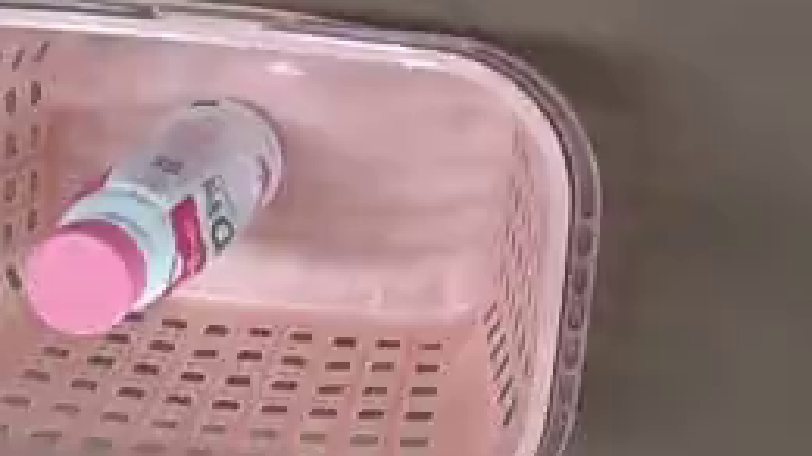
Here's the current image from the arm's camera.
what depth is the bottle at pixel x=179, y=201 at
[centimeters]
47.7 centimeters
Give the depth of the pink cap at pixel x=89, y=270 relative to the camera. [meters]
0.426 meters
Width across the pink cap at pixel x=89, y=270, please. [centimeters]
4.2 centimeters
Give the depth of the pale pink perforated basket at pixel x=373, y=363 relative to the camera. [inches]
23.5 inches
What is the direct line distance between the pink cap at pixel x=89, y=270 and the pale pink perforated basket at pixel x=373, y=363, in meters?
0.204 meters
